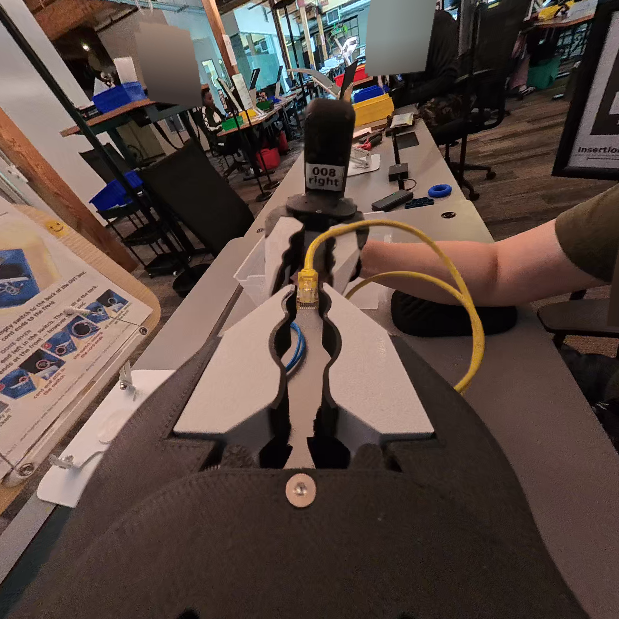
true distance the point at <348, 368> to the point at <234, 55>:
708.7 centimetres.
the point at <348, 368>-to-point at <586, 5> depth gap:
271.9 centimetres.
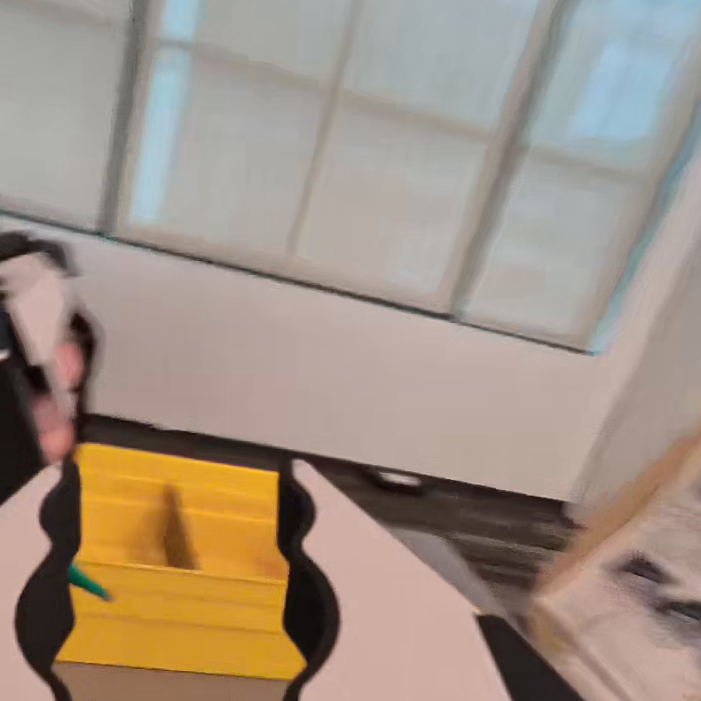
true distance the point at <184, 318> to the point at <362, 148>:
95.4 centimetres.
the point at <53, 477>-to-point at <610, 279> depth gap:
355.9 centimetres.
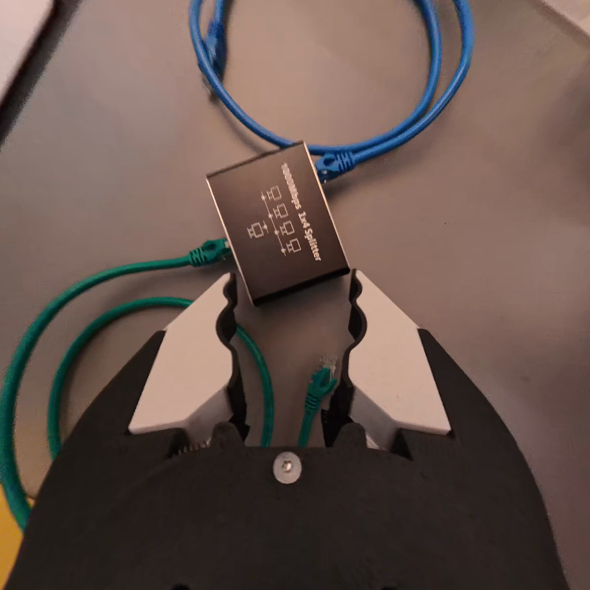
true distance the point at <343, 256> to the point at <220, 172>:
8.6 centimetres.
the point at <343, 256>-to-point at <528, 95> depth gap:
3.0 centimetres.
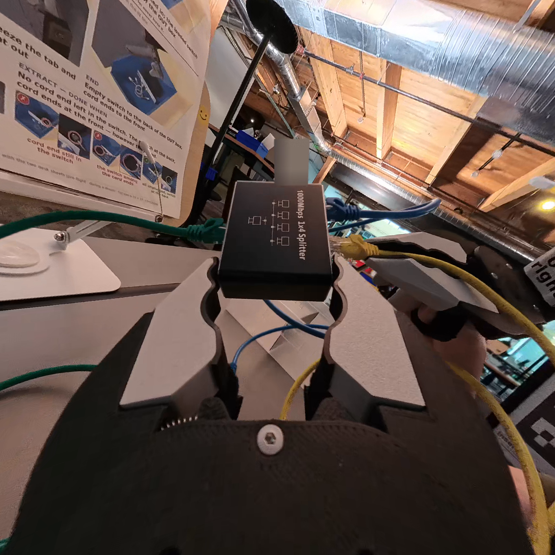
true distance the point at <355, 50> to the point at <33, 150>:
503.5 centimetres.
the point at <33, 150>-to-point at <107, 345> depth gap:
7.4 centimetres.
